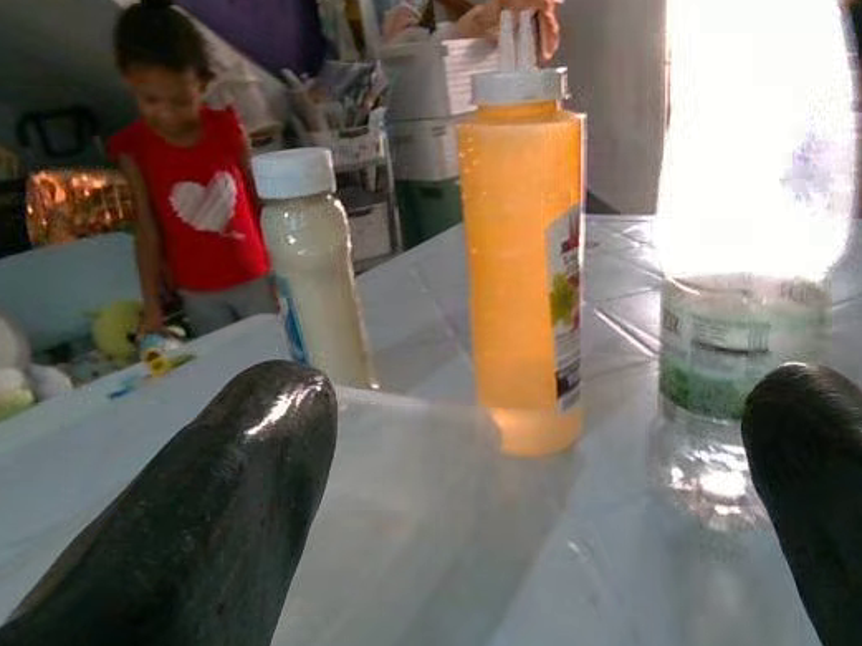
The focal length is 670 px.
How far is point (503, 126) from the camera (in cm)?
25.2
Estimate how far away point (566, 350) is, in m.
0.291
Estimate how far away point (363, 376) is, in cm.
36.5
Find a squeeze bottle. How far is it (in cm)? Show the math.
Location: (521, 254)
Edge pixels: (465, 230), (581, 230)
Size in the image = 581 - 465 = 116 px
Real size ≈ 4.8 cm
Depth = focal length × real size / size in the image = 670 × 4.8 / 116 = 27.7 cm
